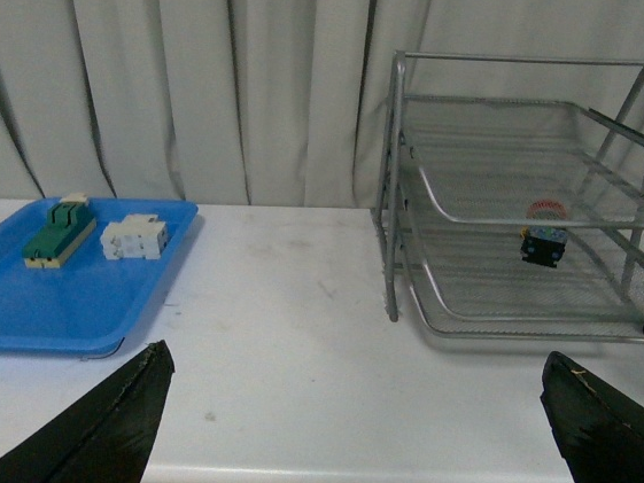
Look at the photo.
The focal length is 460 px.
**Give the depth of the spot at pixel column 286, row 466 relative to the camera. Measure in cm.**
35.2

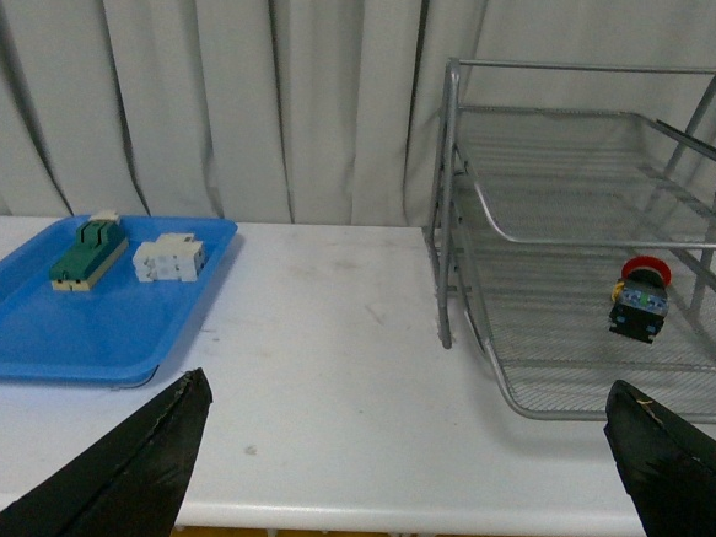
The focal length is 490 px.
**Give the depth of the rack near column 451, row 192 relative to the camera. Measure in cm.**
51.3

